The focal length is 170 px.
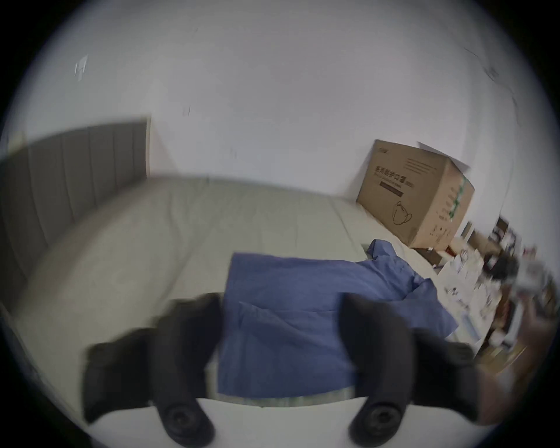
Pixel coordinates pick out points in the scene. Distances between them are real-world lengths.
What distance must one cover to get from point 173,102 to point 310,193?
3.597 feet

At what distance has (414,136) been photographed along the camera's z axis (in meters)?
0.954

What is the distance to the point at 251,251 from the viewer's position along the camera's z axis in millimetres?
467

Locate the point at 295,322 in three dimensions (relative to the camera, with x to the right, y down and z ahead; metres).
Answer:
(0.027, 0.179, 0.270)

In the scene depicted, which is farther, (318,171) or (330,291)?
(318,171)

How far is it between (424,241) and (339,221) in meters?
0.513

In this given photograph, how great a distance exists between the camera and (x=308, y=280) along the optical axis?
0.393 metres

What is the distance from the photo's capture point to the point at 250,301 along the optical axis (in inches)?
12.43

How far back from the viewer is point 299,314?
30.3 centimetres

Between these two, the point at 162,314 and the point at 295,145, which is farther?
the point at 295,145

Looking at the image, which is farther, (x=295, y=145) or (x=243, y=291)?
(x=295, y=145)

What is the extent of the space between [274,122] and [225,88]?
0.377m

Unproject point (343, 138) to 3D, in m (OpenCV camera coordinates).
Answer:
(0.418, -0.578, 0.960)

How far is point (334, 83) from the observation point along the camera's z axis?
0.763 meters

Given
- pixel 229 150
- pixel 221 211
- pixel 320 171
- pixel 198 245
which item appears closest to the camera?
pixel 198 245

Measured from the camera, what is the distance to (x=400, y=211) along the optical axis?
0.758 meters

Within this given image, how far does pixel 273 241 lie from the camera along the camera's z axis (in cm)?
53.0

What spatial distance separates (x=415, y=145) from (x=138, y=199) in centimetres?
196.6

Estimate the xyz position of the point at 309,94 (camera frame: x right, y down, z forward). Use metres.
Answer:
(0.177, -0.796, 0.800)

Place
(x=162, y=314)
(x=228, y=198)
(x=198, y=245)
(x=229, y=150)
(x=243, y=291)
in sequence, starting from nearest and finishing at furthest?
(x=162, y=314) < (x=243, y=291) < (x=198, y=245) < (x=228, y=198) < (x=229, y=150)

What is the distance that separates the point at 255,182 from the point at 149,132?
2.668 ft

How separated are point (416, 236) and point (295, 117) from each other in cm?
94.7

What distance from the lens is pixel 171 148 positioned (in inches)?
32.96
